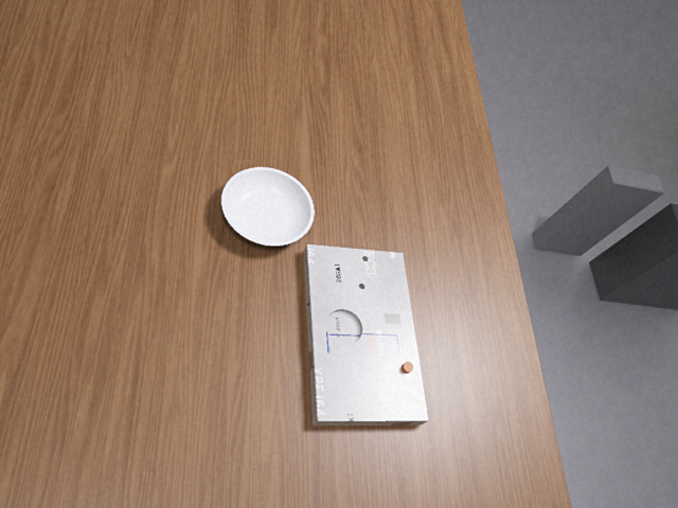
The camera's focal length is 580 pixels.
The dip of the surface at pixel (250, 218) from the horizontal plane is 0°.
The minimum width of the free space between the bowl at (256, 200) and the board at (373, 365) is 1cm.
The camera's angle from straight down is 35°.
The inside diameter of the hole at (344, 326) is 3cm.
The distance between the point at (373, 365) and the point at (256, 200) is 20cm.
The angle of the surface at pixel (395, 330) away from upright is 90°.
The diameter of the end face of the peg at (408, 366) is 1cm.
